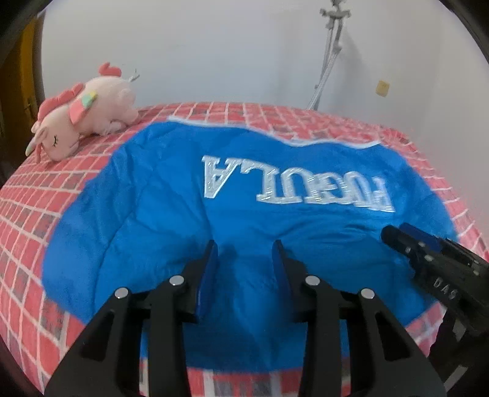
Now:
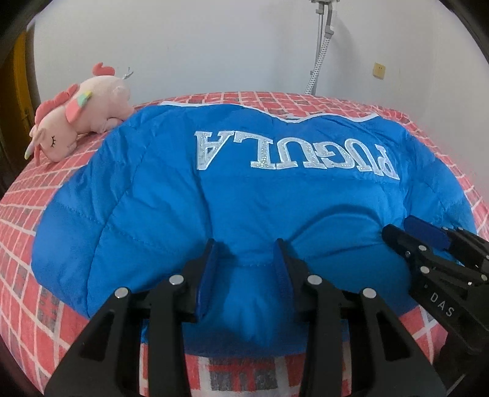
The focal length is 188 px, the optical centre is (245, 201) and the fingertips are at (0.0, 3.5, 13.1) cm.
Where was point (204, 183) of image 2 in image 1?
[210, 211]
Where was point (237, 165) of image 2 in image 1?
[244, 197]
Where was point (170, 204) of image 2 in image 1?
[174, 230]
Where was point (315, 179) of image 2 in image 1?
[316, 214]
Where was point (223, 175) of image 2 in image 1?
[231, 206]
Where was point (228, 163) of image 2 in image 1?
[235, 195]
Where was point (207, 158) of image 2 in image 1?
[215, 186]
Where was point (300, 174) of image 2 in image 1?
[302, 210]
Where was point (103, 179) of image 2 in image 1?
[108, 200]
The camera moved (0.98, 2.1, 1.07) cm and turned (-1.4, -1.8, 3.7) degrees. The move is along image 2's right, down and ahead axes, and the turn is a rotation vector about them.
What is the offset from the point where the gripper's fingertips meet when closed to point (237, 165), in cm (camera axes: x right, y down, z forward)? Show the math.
In image 1: (244, 197)
Lens distortion: small
Corrected for the turn = (244, 197) rotated by (1.4, 1.8, -3.7) degrees = (250, 192)
Shift in y = 192 - 165 = 27 px
Pixels from centre = 192 - 201 = -9 px
Depth = (focal length · move down - pixels from centre · move ahead) / shift = (188 · 2.1 - (-9) · 1.07) / 27 = (394.8 - (-9.63)) / 27 = 404.43 / 27 = 15.0 cm
Right of the camera = (x - centre x) · depth / focal length = (237 - 245) · 15.0 / 188 = -0.6 cm
Down from the camera = (y - centre y) · depth / focal length = (165 - 201) · 15.0 / 188 = -2.9 cm
From the fingertips = (right, down, depth) - fingertips = (-0.6, -2.9, 15.0) - (0.0, 3.5, 13.1) = (-0.6, -6.4, 1.9) cm
Would the fingertips close on that exact spot? no
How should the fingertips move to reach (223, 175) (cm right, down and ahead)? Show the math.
In image 1: (231, 206)
Lens distortion: small
Corrected for the turn = (231, 206) rotated by (1.4, 1.8, -3.7) degrees = (237, 202)
Shift in y = 202 - 175 = 27 px
Pixels from centre = 202 - 201 = 1 px
Depth = (focal length · move down - pixels from centre · move ahead) / shift = (188 · 2.1 - 1 · 1.07) / 27 = (394.8 - 1.07) / 27 = 393.73 / 27 = 14.6 cm
Right of the camera = (x - centre x) · depth / focal length = (223 - 245) · 14.6 / 188 = -1.7 cm
Down from the camera = (y - centre y) · depth / focal length = (175 - 201) · 14.6 / 188 = -2.0 cm
From the fingertips = (right, down, depth) - fingertips = (-1.7, -2.0, 14.6) - (0.0, 3.5, 13.1) = (-1.7, -5.5, 1.5) cm
Would the fingertips close on that exact spot? no
